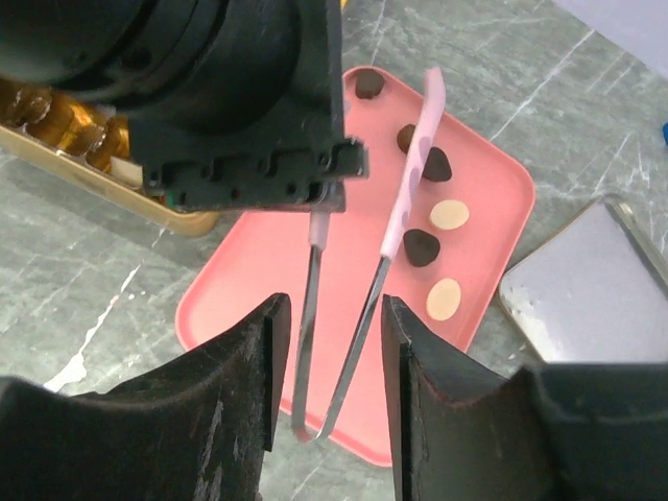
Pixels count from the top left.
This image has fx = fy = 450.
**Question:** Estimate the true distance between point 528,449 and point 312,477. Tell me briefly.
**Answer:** Straight-line distance, point 528,449 to point 312,477: 35.6 centimeters.

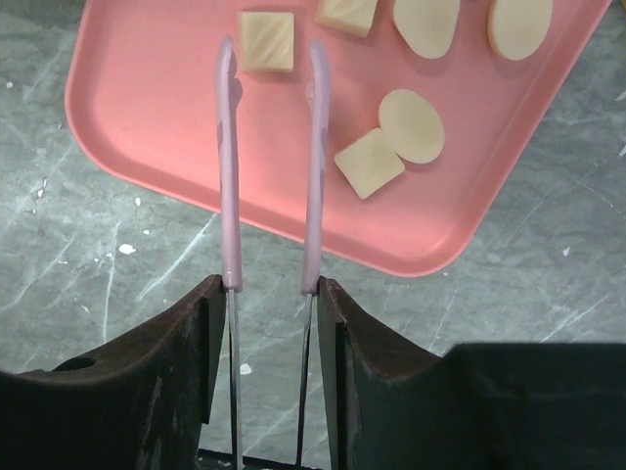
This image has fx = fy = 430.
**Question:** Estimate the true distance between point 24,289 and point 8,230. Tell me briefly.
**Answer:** Straight-line distance, point 24,289 to point 8,230: 3.6 centimeters.

